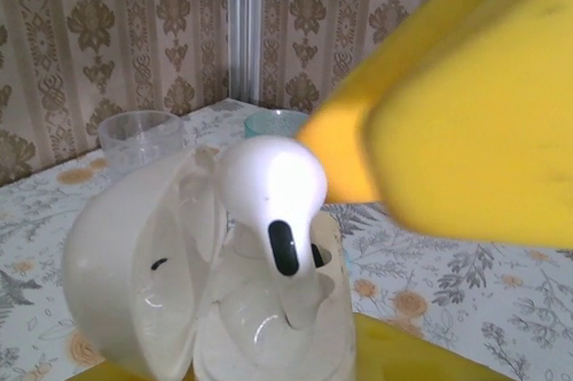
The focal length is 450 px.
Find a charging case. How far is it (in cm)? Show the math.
Position in the image: (167, 294)
Endpoints: (65, 298), (350, 298)
Apparent size = 350 - 65 = 285 px
Physical size ≈ 3.7 cm
Distance = focal length · physical size / apparent size = 450 · 3.7 / 285 = 5.8 cm
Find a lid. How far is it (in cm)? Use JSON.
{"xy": [144, 240], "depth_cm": 5.4}
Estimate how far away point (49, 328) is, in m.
0.331
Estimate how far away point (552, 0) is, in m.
0.036
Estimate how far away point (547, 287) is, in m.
0.394
